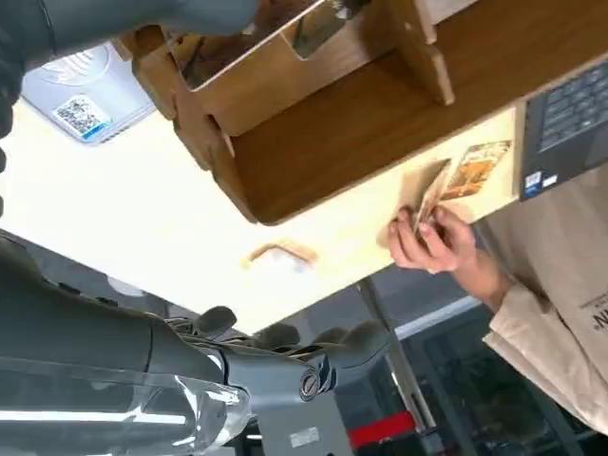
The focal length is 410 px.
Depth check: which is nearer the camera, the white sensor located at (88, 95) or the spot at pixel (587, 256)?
the white sensor located at (88, 95)
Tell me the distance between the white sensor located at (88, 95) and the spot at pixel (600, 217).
76.6 centimeters
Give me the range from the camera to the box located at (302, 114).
21.5 centimeters
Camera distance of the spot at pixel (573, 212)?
71.1 centimeters
